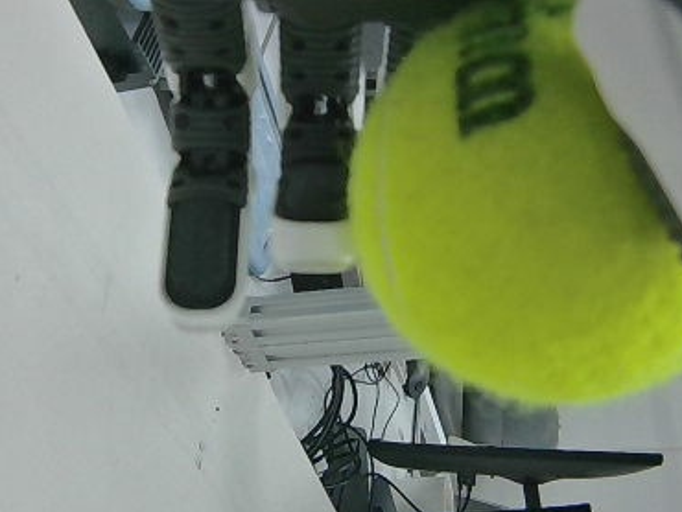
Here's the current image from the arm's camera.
### Looking at the ball, how wide is it?
About 39 millimeters.

### From the camera, how far is the ball?
About 101 millimeters.

